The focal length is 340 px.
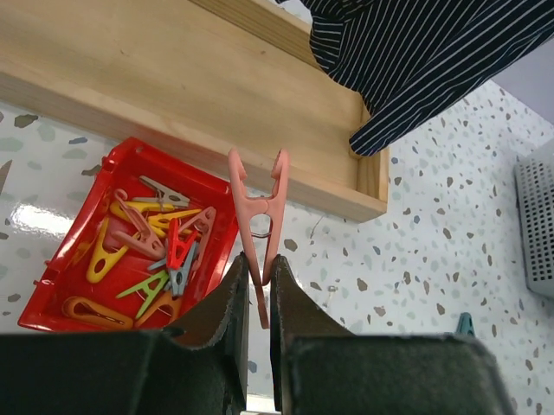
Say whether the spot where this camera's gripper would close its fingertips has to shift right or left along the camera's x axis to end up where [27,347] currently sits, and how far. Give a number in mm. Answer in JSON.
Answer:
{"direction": "left", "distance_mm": 17}

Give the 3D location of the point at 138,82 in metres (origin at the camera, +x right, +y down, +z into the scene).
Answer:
(-0.159, -0.142, 0.372)

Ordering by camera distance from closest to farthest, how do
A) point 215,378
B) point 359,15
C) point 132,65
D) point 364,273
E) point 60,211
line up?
point 215,378 → point 359,15 → point 60,211 → point 132,65 → point 364,273

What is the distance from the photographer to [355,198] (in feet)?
1.349

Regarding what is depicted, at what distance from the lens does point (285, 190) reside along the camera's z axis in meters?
0.144

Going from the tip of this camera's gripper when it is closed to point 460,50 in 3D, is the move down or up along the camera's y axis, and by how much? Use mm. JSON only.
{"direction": "up", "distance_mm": 122}

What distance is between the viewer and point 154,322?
30.9 cm

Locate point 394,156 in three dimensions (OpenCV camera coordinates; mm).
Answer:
(182, -88, 548)

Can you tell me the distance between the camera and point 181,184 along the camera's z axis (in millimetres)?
340

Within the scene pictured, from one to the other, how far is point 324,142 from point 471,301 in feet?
1.158

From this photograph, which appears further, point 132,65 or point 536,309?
point 536,309

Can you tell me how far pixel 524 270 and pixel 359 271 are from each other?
40.5cm

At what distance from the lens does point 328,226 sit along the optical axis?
0.447m

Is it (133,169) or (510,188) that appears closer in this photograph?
(133,169)

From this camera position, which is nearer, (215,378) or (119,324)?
(215,378)

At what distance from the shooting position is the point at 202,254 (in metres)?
0.323

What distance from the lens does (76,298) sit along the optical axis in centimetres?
26.8

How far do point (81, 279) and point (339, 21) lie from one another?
0.319 metres

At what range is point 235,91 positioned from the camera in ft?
1.407

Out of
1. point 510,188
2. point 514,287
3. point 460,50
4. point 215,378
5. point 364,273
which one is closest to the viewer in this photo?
point 215,378

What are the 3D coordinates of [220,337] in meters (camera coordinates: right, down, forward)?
(-0.013, 0.027, 0.071)

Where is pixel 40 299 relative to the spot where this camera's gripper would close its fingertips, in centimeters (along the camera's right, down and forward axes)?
(-15.3, 3.5, 7.3)

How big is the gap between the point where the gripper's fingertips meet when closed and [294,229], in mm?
274

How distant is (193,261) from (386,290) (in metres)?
0.275

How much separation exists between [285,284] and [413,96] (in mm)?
183

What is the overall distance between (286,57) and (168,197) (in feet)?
0.915

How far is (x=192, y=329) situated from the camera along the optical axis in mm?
77
